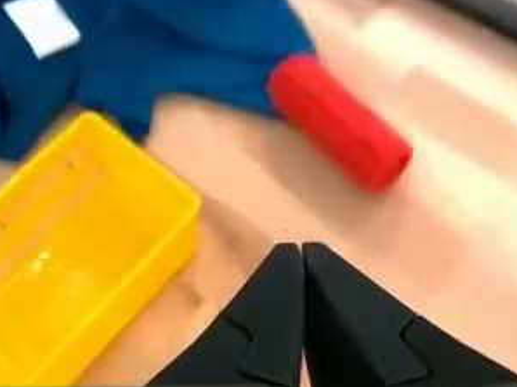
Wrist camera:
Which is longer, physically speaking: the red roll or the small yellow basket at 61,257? small yellow basket
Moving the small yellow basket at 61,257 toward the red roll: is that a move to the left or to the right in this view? right
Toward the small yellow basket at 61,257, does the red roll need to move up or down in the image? down
